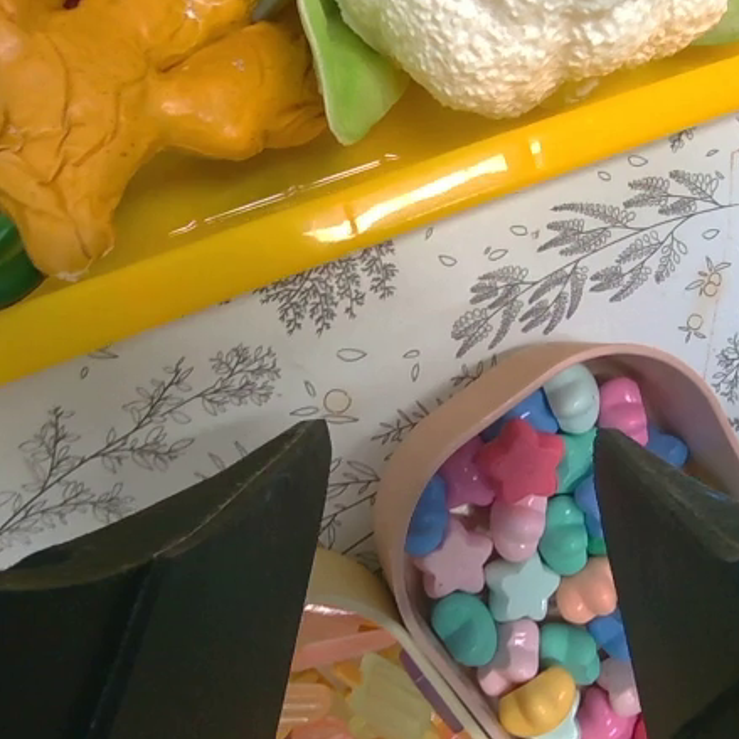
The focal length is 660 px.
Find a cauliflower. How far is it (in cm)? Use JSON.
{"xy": [490, 27], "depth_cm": 13.4}
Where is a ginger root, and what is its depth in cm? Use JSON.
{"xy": [159, 64], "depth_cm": 13.0}
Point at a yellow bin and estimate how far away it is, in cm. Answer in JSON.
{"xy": [420, 174], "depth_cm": 13.0}
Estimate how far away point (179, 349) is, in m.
0.177
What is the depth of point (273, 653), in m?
0.111
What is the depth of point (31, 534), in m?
0.170
